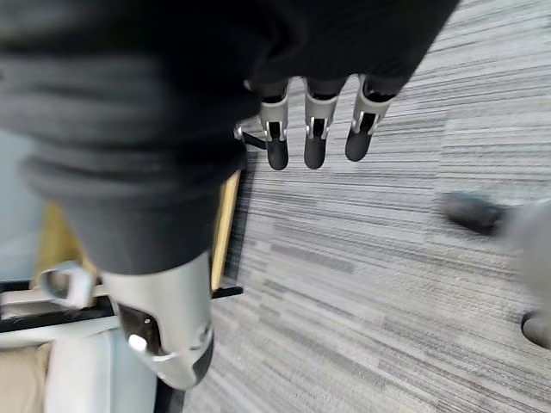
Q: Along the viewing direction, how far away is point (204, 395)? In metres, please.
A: around 1.01 m
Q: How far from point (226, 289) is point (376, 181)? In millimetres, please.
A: around 560 mm
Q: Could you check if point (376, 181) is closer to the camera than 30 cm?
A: no
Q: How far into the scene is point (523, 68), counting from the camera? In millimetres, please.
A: around 487 mm
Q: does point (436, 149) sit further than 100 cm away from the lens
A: no
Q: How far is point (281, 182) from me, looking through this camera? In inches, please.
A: around 33 in
